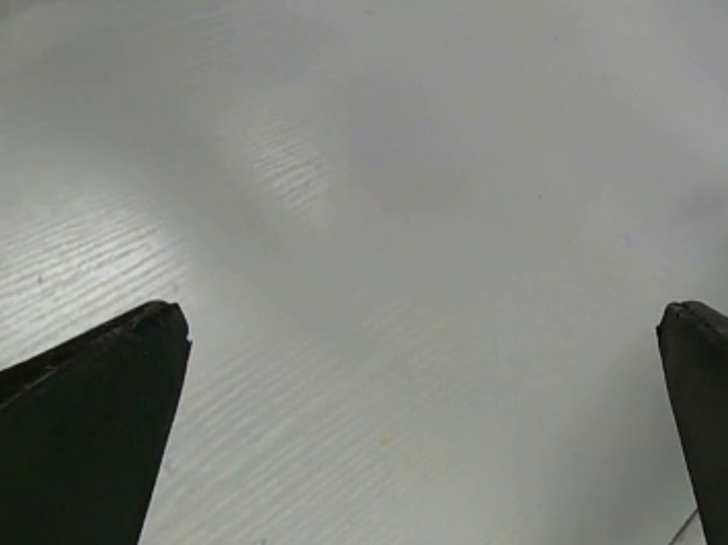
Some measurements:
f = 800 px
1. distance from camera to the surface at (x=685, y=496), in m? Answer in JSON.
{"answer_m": 0.445}
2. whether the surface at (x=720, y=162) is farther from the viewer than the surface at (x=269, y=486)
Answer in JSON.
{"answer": true}
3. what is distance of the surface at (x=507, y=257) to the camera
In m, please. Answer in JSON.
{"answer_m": 0.459}
